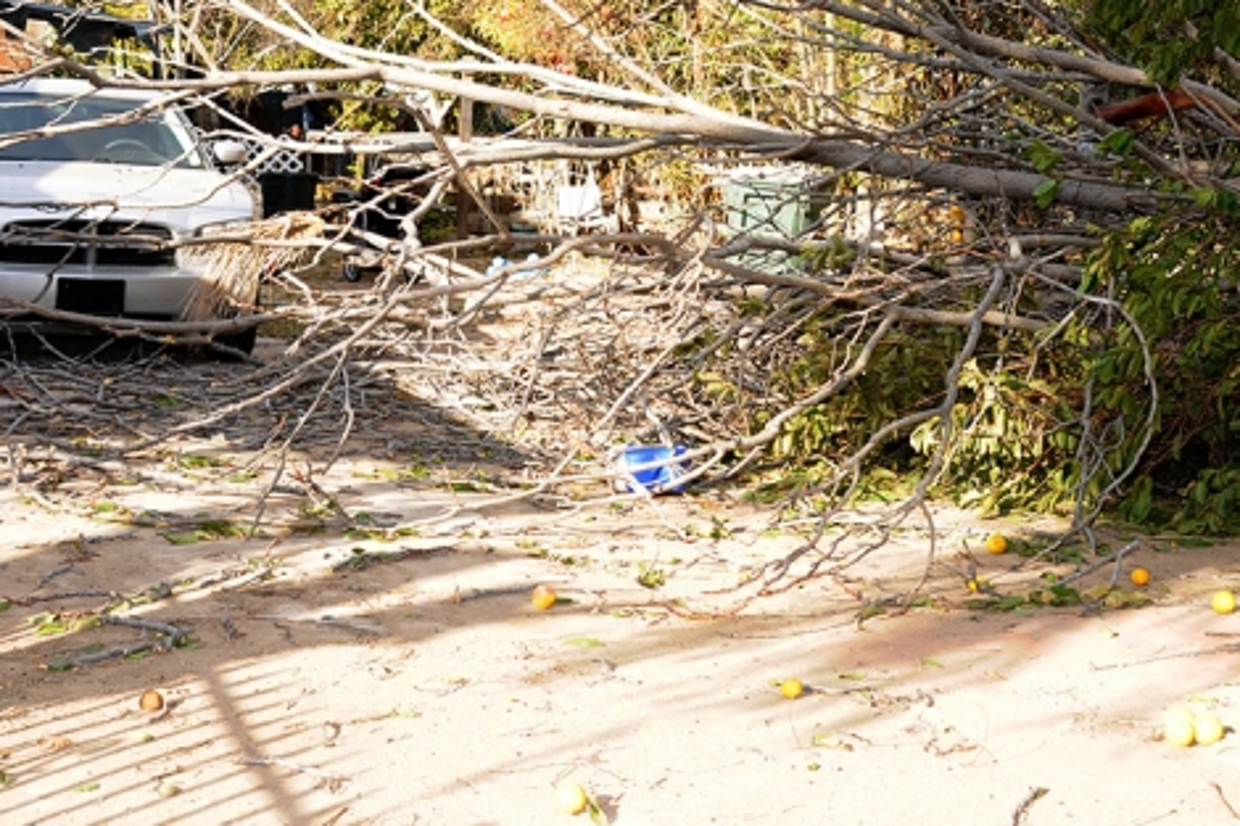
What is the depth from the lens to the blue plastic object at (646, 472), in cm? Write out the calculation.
Opposite edges: (614, 468), (686, 468)
True span across the view ≈ 31.0 cm
Apparent span = 686 - 614 = 72 px
Focal length ≈ 1800 px
Distance from the camera = focal length * true span / apparent span = 1800 * 31.0 / 72 = 775.0 cm
